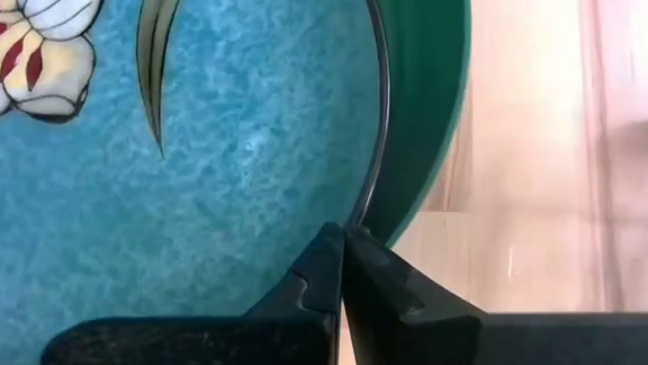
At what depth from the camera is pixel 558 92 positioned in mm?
156

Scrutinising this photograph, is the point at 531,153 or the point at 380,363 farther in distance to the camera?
the point at 531,153

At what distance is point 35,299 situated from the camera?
12.3 cm

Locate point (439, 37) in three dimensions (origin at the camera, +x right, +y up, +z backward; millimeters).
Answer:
(41, 52, -132)

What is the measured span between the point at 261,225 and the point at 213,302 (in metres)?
0.030

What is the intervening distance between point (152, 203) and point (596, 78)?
0.186 m

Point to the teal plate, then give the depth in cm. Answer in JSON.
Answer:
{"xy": [241, 147], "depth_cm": 13.2}

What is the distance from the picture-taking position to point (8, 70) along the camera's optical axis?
13.2 centimetres

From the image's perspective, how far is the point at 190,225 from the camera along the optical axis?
128 mm

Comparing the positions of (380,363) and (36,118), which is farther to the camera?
(36,118)

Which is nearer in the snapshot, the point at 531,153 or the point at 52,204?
the point at 52,204

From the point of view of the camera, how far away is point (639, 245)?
149mm

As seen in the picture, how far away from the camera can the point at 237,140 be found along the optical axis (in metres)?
0.132

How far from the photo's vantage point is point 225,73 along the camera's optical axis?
0.135 meters

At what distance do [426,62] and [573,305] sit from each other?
112 millimetres

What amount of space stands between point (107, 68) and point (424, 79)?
0.117 meters

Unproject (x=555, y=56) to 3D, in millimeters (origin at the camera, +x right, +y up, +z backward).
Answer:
(99, 54, -157)

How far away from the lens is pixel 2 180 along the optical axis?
12.7 centimetres

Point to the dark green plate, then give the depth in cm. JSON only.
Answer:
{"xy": [425, 113], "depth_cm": 13.0}
